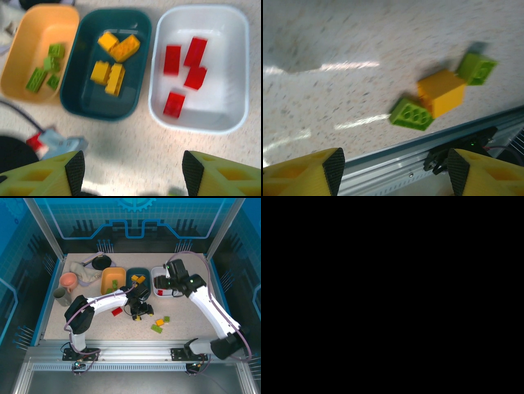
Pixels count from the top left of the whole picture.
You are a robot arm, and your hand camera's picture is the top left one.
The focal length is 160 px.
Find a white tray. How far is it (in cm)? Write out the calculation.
Position in the image: (244, 61)
Opposite edges: (150, 68), (248, 69)
Size in pixels = sqrt((248 - 150)^2 + (69 - 68)^2) = 98 px
Real size ≈ 16.4 cm
Depth = focal length * real size / size in pixels = 160 * 16.4 / 98 = 26.8 cm
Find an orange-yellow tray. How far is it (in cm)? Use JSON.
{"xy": [61, 24], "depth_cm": 43.5}
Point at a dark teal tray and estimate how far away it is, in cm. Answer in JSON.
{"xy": [66, 95], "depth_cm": 33.5}
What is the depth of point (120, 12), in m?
0.350
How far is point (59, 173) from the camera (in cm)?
6.5
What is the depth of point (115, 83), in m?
0.340
